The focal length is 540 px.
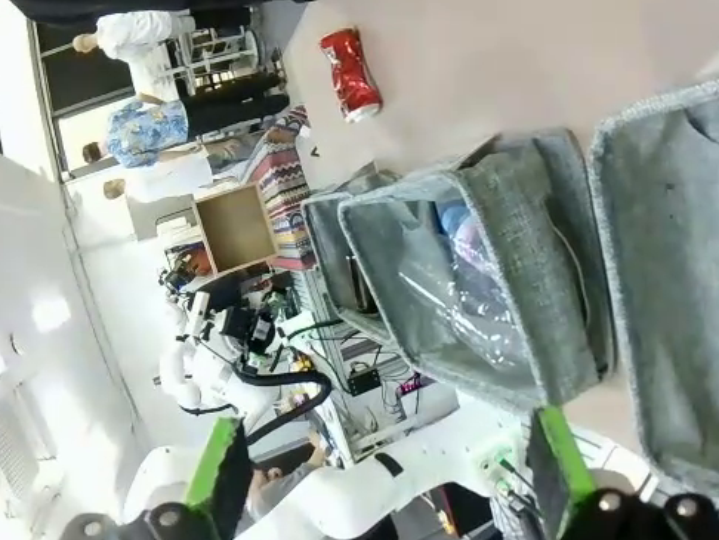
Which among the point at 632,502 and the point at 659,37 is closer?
the point at 632,502

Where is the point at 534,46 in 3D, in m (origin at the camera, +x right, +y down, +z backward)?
(0.138, -0.178, -0.384)

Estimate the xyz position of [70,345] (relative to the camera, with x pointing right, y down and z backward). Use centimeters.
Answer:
(-247.3, 63.9, -408.5)

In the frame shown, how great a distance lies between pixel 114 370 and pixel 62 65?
3513 millimetres

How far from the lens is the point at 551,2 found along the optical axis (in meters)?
0.347

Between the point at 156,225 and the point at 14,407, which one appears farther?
the point at 156,225

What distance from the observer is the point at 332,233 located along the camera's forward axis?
933 millimetres

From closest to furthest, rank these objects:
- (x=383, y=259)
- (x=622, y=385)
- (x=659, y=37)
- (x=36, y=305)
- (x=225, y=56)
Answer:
(x=659, y=37) < (x=622, y=385) < (x=383, y=259) < (x=36, y=305) < (x=225, y=56)

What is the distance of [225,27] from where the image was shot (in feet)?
13.037

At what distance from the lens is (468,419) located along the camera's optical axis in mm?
948

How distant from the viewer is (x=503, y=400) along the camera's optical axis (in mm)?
469

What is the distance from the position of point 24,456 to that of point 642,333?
3.361 metres

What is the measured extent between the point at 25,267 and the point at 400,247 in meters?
4.038

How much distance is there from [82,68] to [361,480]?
6.117 metres

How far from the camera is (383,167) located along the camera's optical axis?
2.476 ft

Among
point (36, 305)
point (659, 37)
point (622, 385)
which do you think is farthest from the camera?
point (36, 305)

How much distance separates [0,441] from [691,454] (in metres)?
3.202

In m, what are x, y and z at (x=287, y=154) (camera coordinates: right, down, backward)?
(-0.289, -0.462, -2.099)

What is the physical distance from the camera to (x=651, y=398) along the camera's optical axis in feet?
0.946

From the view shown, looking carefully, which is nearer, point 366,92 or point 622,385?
point 622,385

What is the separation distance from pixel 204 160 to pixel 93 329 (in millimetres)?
2096

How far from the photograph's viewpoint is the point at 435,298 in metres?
0.646

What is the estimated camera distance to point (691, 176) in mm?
274
